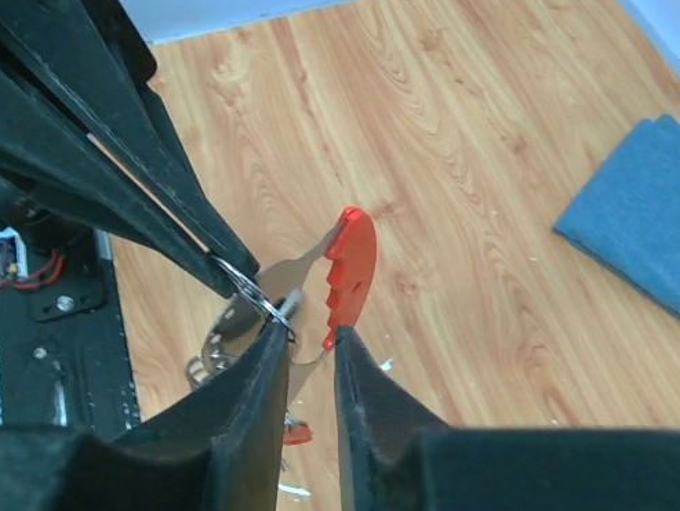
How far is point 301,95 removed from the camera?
648mm

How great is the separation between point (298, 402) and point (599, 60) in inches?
22.26

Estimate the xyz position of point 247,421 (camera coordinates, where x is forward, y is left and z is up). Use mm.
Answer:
(81, 14, -25)

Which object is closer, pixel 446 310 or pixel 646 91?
pixel 446 310

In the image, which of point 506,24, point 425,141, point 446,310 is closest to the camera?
point 446,310

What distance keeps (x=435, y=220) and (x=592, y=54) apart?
0.333m

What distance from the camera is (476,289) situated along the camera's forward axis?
0.537 meters

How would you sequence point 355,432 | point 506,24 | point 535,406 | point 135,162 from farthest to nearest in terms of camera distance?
point 506,24 > point 535,406 > point 135,162 > point 355,432

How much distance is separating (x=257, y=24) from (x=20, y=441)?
744 mm

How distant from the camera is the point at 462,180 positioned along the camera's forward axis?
0.597 m

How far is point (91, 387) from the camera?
483 mm

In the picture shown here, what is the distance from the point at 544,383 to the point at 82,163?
0.469 meters

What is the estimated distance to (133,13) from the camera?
70.6cm

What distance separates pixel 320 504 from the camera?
1.456 feet

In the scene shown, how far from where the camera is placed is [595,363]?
1.656 ft

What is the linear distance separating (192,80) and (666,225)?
559mm

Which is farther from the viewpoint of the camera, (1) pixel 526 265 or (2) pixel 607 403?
(1) pixel 526 265

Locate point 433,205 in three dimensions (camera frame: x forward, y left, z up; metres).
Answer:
(0.581, -0.101, 0.054)

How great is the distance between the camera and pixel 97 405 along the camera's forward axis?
1.561ft

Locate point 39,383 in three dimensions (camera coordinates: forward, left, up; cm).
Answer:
(48.1, 27.5, -11.7)

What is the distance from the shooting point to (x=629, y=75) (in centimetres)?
67.4

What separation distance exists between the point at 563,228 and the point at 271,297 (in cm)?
47.3

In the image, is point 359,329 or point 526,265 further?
point 526,265
